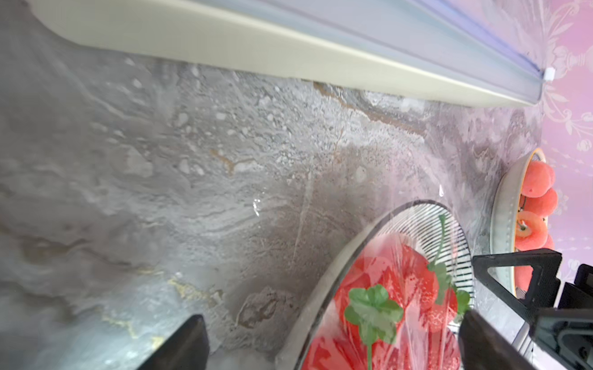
(1) Estimate the real-world distance between the spot at pixel (x=94, y=330) and the spot at pixel (x=388, y=118).
Solution: 182 millimetres
(2) Estimate the real-world distance between the spot at pixel (x=92, y=290) and the spot at pixel (x=337, y=149).
Solution: 122 millimetres
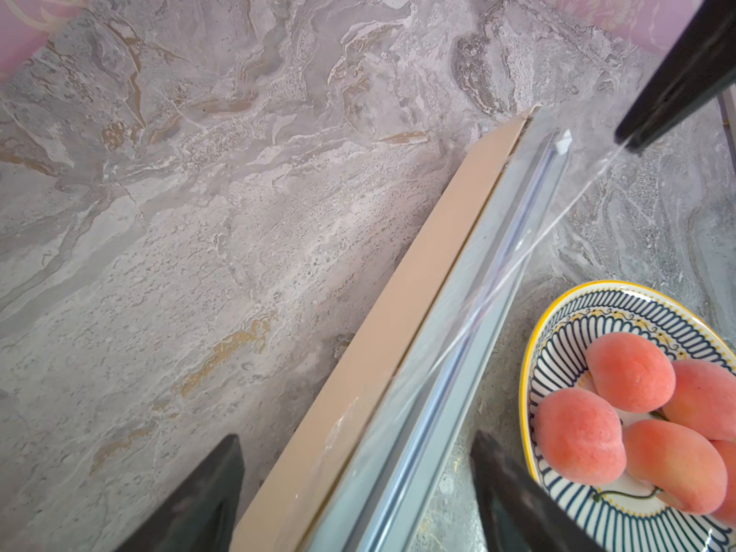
(3) Estimate the real-world distance between the spot at pixel (x=125, y=146) and the spot at pixel (x=682, y=404).
Solution: 440 millimetres
(4) Estimate the real-world distance between the spot at pixel (x=55, y=210) and the spot at pixel (x=377, y=194).
Solution: 229 millimetres
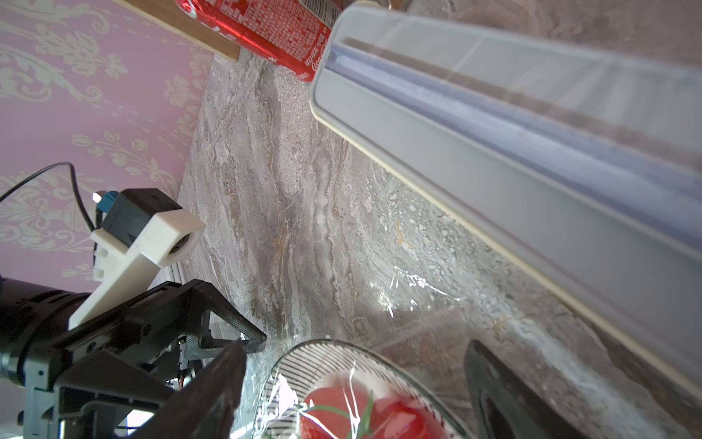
(5) Estimate the real-world distance between the spot at pixel (x=210, y=191) and the spot at pixel (x=626, y=370).
Solution: 449 millimetres
(6) Estimate the real-world distance between the spot at pixel (x=523, y=89) and the spot at pixel (x=540, y=130).
Solution: 12 millimetres
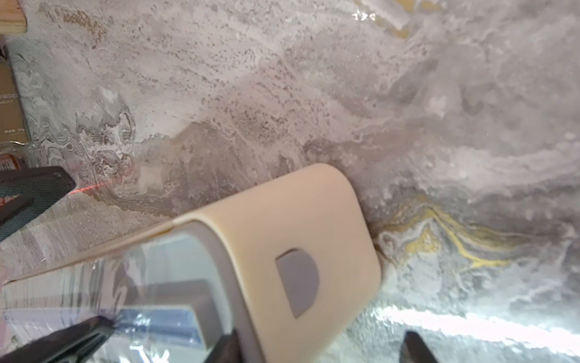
(7) Estimate the real-world distance between the spot at pixel (x=556, y=131) and the spot at pixel (x=143, y=174).
Solution: 232 millimetres
(8) Estimate the real-world distance between the spot at pixel (x=225, y=340) and the spot at pixel (x=316, y=14).
Solution: 100 millimetres
